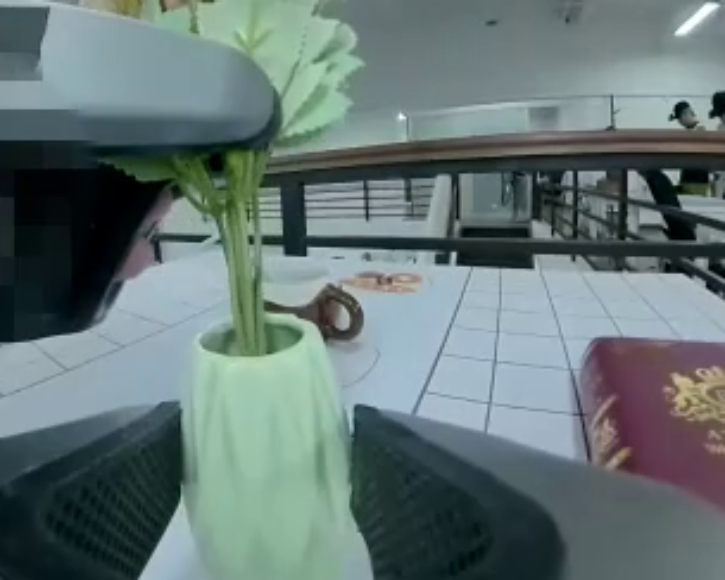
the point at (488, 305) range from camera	18.5 in
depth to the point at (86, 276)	3.7 in
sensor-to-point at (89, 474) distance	2.3 in
